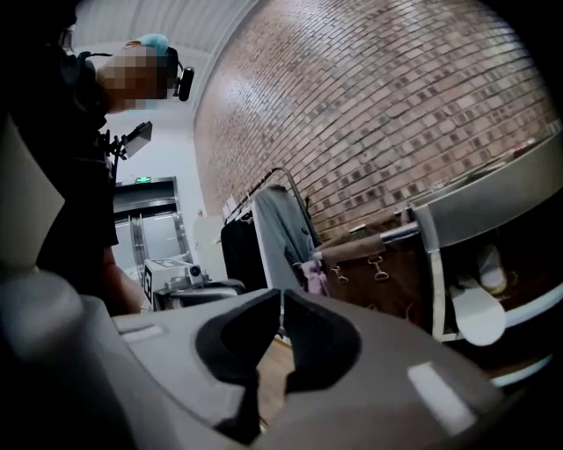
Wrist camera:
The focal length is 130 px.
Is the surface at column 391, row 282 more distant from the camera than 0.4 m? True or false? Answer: false
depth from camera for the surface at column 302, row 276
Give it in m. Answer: 0.529 m
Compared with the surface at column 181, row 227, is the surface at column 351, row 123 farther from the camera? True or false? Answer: false
